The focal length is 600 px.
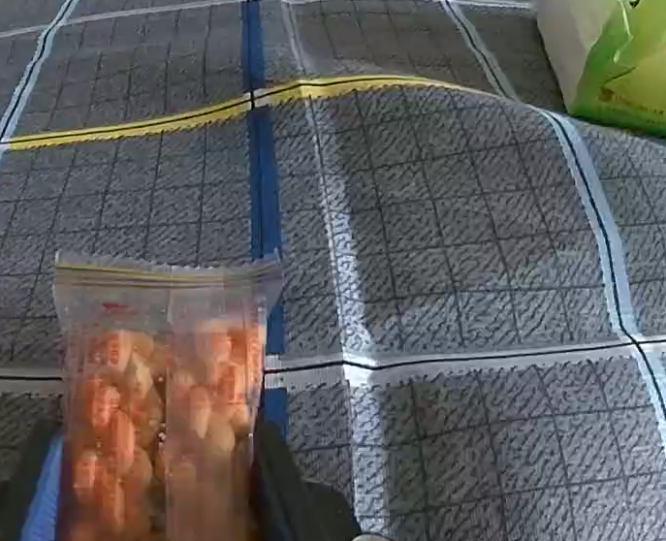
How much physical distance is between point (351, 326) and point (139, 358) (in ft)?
0.18

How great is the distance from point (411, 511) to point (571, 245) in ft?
0.29

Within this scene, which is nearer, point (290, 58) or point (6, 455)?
point (6, 455)

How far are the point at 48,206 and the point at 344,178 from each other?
0.10 metres

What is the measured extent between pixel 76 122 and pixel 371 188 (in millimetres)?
119

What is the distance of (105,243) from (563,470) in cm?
14.0

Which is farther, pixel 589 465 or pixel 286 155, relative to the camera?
pixel 286 155

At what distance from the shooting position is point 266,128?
0.20 metres

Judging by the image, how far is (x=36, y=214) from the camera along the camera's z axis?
177mm

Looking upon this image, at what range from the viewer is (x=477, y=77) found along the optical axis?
9.31 inches

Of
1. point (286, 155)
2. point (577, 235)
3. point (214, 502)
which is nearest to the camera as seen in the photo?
point (214, 502)

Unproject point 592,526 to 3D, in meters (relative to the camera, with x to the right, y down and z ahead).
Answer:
(0.061, 0.054, 0.115)

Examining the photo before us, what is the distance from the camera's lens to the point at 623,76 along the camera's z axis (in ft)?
0.64

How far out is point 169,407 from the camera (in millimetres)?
109

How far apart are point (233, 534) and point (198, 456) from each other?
16mm

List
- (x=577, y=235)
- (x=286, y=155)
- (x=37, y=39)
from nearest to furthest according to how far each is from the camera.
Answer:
(x=577, y=235)
(x=286, y=155)
(x=37, y=39)

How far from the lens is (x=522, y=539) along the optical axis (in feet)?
0.37

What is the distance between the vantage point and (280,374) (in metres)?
0.14

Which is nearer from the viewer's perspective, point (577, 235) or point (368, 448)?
point (368, 448)

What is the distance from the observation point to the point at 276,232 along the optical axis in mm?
172

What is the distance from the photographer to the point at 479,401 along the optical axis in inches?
5.34

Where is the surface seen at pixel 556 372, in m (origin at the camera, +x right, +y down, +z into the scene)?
(0.057, 0.024, 0.141)

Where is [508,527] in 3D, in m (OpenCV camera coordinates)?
(0.041, 0.053, 0.116)
